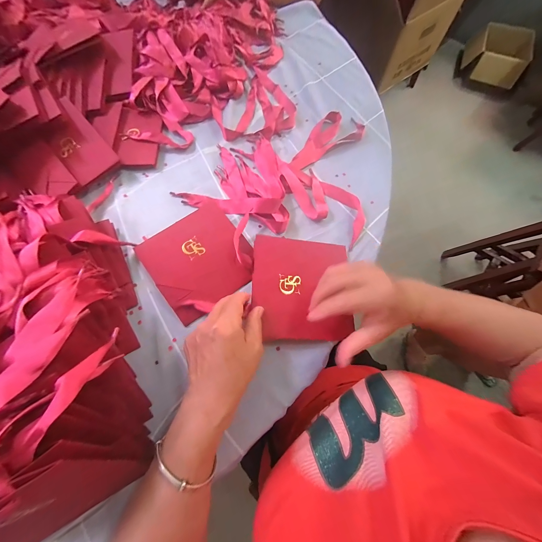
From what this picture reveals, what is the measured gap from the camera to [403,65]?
3.285 ft

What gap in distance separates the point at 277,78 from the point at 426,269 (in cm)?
141.0

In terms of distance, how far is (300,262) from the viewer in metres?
0.33

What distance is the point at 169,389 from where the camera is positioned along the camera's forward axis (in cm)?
29.2

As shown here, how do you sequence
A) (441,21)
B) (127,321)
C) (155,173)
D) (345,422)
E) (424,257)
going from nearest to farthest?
(345,422) < (127,321) < (155,173) < (441,21) < (424,257)

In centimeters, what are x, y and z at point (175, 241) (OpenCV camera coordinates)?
(-14.2, -4.5, 35.0)

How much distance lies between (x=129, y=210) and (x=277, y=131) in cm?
30.3

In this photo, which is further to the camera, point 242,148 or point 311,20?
point 311,20

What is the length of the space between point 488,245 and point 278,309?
4.478 ft

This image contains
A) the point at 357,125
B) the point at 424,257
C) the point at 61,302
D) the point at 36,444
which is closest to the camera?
the point at 36,444

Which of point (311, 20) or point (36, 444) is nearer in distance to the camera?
point (36, 444)

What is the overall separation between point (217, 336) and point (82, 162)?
0.38 m

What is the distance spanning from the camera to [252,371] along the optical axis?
0.24 m

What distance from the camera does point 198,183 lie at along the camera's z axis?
0.40 m

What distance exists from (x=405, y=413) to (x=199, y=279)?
0.28 m

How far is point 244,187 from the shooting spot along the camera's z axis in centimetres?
39.2

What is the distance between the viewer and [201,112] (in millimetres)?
453

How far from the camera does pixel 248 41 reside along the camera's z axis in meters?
0.55

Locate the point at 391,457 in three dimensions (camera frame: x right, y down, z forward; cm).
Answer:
(10.3, 16.0, 20.1)

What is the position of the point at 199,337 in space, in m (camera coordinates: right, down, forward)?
(-0.071, 0.067, 0.236)

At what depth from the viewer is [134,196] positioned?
0.39 m

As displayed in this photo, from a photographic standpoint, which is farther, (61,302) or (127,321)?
(127,321)

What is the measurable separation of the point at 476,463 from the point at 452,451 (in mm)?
16
